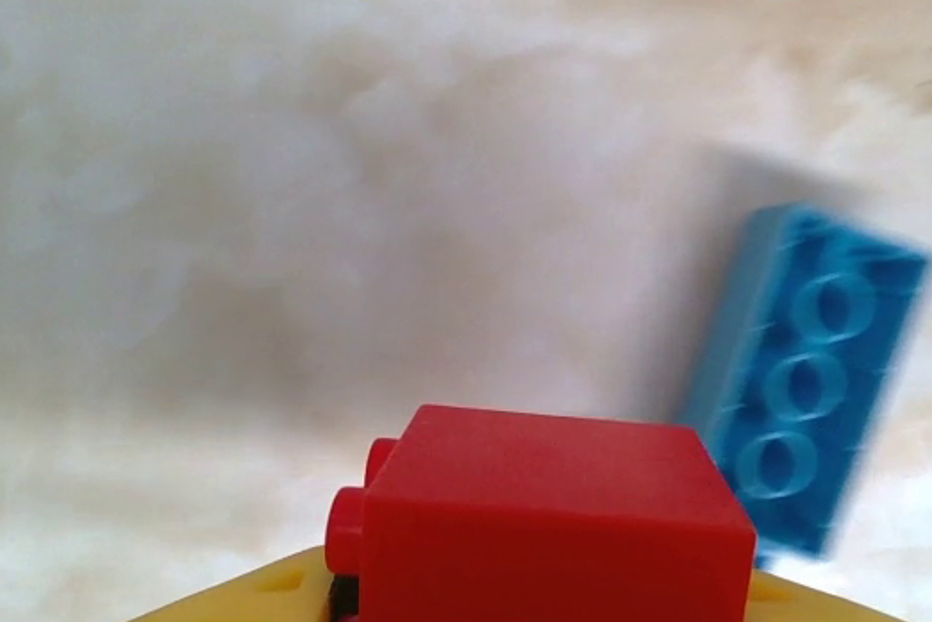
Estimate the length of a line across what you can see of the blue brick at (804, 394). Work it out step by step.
True size ≈ 3.5 cm
Endpoints: (701, 355), (871, 419)
Size in the image = √((871 − 701)² + (419 − 355)²) = 182 px
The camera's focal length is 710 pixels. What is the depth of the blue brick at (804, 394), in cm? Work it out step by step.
Distance = focal length × true size / size in the image = 710 × 3.5 / 182 = 13.7 cm
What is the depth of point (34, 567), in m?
0.143
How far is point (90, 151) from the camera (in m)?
0.137
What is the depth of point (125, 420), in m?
0.143
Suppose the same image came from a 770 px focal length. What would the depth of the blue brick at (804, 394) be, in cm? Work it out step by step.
Distance = focal length × true size / size in the image = 770 × 3.5 / 182 = 14.8 cm
